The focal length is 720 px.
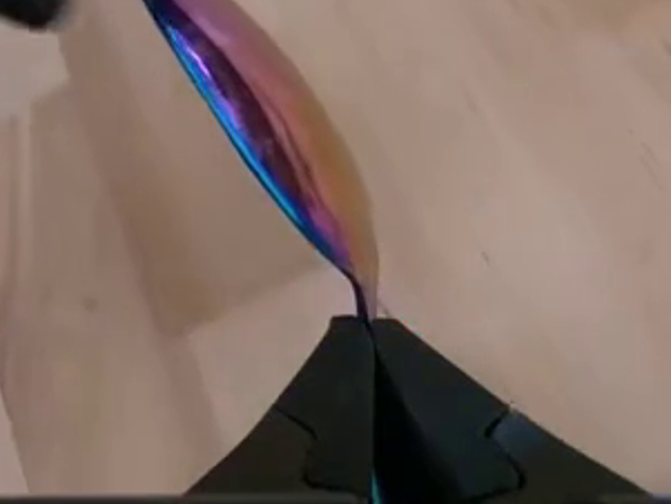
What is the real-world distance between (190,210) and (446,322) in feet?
0.222

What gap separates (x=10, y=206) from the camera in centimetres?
19.0

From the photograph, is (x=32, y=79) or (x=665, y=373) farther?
(x=32, y=79)

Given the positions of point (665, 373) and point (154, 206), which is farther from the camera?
point (154, 206)

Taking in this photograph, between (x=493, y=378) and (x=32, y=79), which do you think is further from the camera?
(x=32, y=79)

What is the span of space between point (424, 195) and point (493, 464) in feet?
0.337

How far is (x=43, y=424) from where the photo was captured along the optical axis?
17.6 cm

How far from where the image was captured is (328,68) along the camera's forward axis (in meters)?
0.174

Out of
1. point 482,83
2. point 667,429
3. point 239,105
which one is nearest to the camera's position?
point 239,105

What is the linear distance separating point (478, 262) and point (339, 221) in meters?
0.053

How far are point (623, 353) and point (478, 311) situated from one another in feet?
0.096

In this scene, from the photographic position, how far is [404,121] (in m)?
0.167

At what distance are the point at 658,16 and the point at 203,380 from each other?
0.130 m

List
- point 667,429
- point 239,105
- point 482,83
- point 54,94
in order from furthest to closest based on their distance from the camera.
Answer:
point 54,94 > point 482,83 > point 667,429 > point 239,105

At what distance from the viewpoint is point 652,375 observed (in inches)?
5.68

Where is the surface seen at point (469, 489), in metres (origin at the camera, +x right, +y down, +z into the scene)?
(0.011, 0.020, 0.063)

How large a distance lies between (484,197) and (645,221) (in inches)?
1.29

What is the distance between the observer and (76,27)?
0.195 meters

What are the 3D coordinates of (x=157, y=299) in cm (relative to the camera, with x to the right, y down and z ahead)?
(-4.3, 1.2, 17.4)

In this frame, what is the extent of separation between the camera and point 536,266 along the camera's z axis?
15.4 centimetres

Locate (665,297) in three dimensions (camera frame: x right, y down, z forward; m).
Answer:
(0.066, 0.009, 0.146)

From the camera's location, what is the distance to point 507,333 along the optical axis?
0.153 metres

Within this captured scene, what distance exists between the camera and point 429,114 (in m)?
0.165
